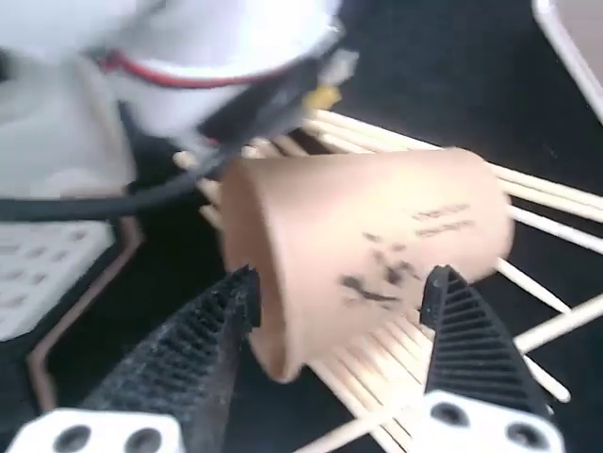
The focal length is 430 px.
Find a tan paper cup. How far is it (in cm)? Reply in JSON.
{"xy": [344, 235], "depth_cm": 11.4}
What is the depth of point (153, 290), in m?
0.181
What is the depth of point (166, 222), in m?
0.185
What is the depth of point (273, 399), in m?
0.180
